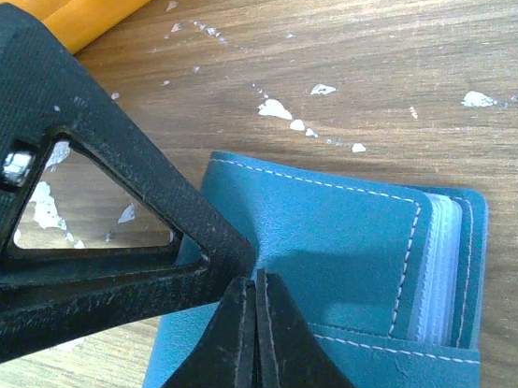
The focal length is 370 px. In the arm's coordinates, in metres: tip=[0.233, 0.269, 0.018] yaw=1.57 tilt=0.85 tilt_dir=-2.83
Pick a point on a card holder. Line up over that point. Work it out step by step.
Card holder: pixel (328, 229)
Spot straight below the gripper: (278, 300)
Error right in the picture ≈ 0.019 m
Error up in the picture ≈ 0.018 m
Picture right, in the arm's axes = (cos(yaw), sin(yaw)) = (cos(1.57), sin(1.57)) = (0.001, 1.000)
Picture up, in the arm's axes = (-sin(yaw), cos(yaw)) = (-1.000, 0.001)
Move = error right × picture right + error up × picture up = 0.019 × (0.001, 1.000) + 0.018 × (-1.000, 0.001) = (-0.018, 0.019) m
New position = tip + move = (0.233, 0.269) + (-0.018, 0.019) = (0.215, 0.288) m
Length of the move = √((-0.018)² + 0.019²) = 0.026 m
Lined up to begin with (within 0.02 m)? 0.026 ≥ 0.02, so no
